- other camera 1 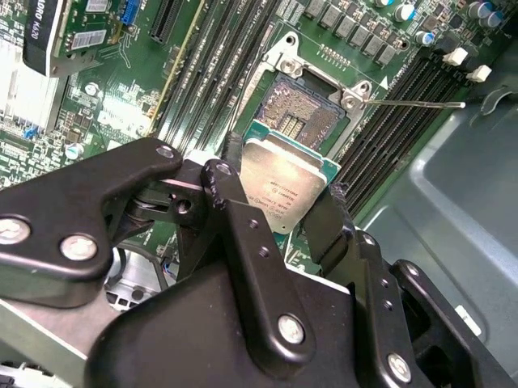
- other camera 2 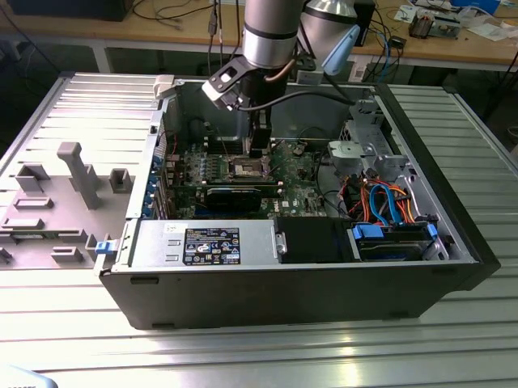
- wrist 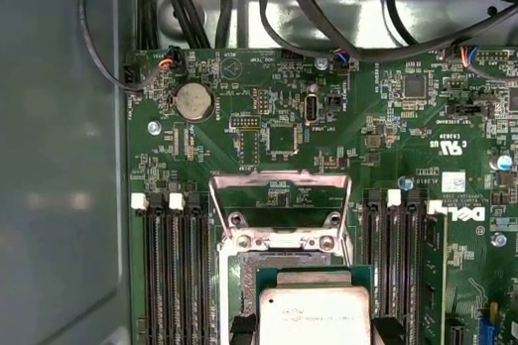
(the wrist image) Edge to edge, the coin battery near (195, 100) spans 24 millimeters.
